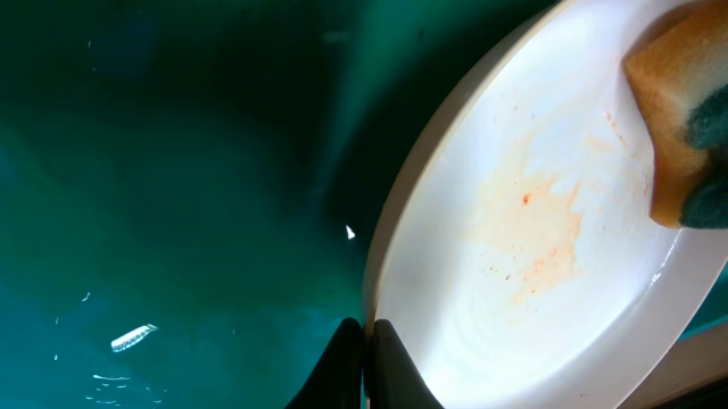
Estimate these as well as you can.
1. How far off is the surface at [275, 382] from whoever took this picture, in cm?
19.6 cm.
2. Please determine how far apart the surface at [275, 382] and the surface at [446, 23] are. In cm, please.
18.6 cm.
3. depth from camera for the surface at [438, 241]
In cm, please.
10.7 cm.
4. Give the depth of the surface at [446, 23] relative to the camera. In cm, please.
11.4 cm.
5. Check whether the distance from the camera to the surface at [381, 260] exceeds 4 cm. Return a boolean.
True
6. Is the surface at [308, 282] more distant from the camera than 30 cm? Return a boolean.
False
7. Estimate how far from the lens the surface at [279, 301] is. In cm, please.
16.5 cm.
